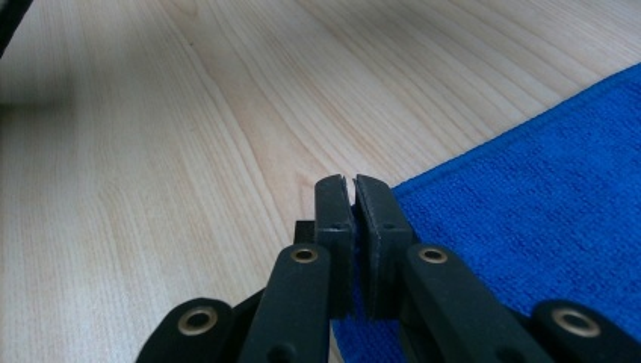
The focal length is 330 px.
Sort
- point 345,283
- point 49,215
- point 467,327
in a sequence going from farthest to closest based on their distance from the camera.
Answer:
point 49,215, point 345,283, point 467,327

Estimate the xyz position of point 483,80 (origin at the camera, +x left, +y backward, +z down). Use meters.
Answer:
(-0.073, -0.146, -0.045)

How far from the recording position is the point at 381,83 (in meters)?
0.153

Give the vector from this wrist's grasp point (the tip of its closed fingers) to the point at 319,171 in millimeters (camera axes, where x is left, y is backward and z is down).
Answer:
(9, -21, -10)

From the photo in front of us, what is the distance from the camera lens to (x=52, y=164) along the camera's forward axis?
0.155 m

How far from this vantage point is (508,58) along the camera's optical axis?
0.151 m

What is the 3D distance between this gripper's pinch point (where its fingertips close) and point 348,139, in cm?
3.6

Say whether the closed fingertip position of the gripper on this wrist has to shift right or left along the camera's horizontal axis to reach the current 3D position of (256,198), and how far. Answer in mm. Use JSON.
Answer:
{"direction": "left", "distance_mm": 34}

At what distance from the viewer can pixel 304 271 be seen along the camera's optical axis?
0.215 ft

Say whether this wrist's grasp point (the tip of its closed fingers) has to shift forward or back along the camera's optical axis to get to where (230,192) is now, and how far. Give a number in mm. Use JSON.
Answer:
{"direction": "forward", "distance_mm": 22}

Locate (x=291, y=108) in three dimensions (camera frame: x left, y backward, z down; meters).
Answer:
(0.013, -0.153, -0.034)

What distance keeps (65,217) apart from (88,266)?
0.096 ft

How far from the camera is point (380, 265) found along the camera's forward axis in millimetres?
76

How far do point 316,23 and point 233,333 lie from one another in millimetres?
171

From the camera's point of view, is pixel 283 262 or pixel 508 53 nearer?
pixel 283 262

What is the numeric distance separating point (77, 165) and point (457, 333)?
17.2 centimetres

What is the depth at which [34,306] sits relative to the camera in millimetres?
121

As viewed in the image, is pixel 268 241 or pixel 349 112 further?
pixel 349 112

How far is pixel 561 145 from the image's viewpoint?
0.410ft

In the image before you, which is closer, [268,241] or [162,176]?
[268,241]

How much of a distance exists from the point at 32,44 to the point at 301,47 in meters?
0.179

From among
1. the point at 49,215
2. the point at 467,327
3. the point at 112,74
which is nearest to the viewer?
the point at 467,327

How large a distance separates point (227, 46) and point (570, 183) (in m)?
0.173

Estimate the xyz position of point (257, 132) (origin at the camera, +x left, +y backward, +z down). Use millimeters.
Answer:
(28, -148, -22)

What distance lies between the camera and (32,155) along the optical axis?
0.160 m

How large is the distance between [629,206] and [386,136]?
8.2cm

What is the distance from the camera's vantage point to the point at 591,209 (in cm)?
9.4
